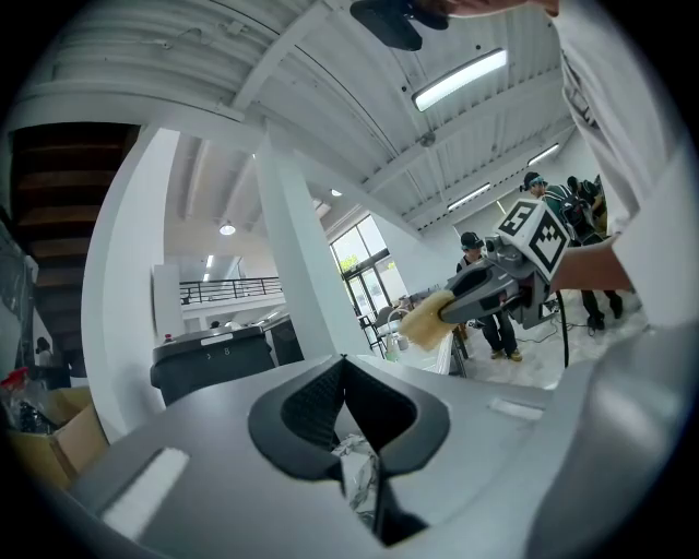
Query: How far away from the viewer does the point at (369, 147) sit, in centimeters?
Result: Looks like 171.1 centimeters.
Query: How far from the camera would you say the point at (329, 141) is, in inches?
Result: Roughly 57.7 inches from the viewpoint.
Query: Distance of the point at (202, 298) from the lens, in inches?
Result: Roughly 164.5 inches.
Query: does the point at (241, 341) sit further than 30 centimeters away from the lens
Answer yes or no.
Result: Yes.
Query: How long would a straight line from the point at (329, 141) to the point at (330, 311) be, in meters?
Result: They're about 1.787 meters apart.
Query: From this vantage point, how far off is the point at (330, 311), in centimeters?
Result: Depth: 67.8 centimeters.
